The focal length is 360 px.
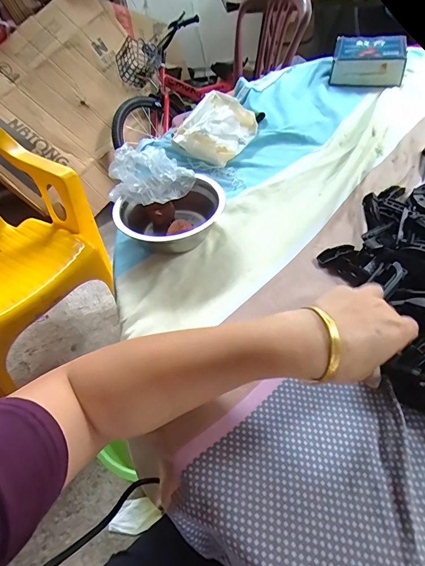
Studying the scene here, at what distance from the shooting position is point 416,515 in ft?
0.846

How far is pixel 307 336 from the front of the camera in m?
0.244

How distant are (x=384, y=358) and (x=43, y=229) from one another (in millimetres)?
1238

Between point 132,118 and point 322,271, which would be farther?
point 132,118

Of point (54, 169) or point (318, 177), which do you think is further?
point (54, 169)

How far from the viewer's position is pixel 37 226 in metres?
1.266

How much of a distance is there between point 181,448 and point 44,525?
94.3cm

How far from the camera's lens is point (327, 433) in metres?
0.299

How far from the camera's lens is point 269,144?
61.6 centimetres

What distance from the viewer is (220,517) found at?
0.266 meters

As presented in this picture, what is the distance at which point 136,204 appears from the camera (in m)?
0.484

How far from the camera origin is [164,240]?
42.1cm

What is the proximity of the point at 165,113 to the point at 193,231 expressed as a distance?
1.923m

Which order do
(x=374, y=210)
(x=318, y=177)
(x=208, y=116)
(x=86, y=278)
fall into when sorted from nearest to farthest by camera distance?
(x=374, y=210), (x=318, y=177), (x=208, y=116), (x=86, y=278)

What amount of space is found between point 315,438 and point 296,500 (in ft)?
0.164

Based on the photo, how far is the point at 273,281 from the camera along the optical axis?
406 mm

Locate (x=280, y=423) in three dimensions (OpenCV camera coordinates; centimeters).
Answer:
(5.7, 11.9, 30.5)

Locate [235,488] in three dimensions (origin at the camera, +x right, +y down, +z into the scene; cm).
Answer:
(1.8, 15.6, 27.5)

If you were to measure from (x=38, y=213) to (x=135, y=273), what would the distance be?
1600mm

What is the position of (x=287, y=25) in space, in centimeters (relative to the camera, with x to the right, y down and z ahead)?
(29.9, -102.8, 144.1)

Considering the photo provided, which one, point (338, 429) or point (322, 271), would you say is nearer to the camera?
point (338, 429)

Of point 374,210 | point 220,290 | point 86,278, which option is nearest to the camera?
point 220,290

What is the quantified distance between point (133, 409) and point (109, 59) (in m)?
2.157
